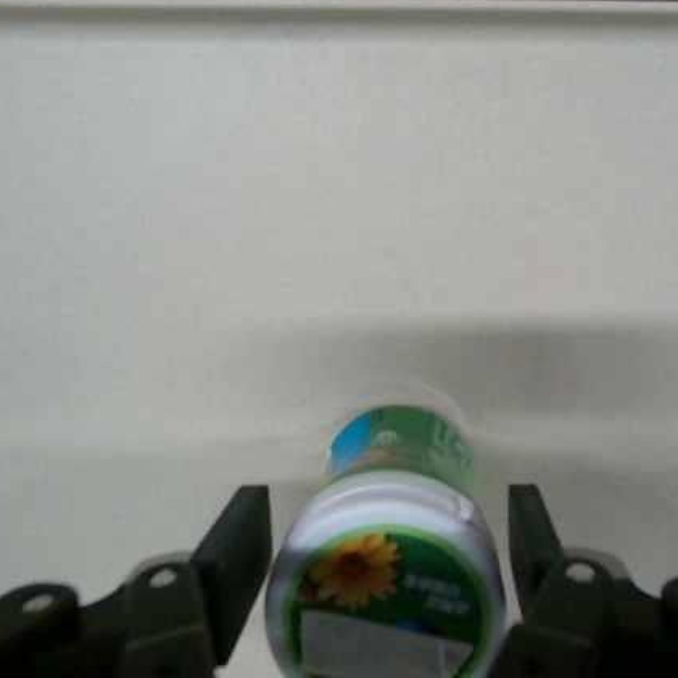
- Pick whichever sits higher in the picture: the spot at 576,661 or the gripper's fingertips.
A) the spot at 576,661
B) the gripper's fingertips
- B
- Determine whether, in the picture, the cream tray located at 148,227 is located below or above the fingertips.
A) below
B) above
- B
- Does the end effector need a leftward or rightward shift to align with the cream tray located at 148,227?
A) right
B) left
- B
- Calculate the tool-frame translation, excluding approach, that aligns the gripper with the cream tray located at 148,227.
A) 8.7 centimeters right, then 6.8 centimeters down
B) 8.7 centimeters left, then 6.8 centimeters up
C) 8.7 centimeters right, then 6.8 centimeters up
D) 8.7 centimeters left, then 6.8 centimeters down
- B
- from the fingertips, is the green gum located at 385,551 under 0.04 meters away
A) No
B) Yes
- B
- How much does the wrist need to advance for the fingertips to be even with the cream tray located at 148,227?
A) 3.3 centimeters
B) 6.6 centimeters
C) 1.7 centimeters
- B
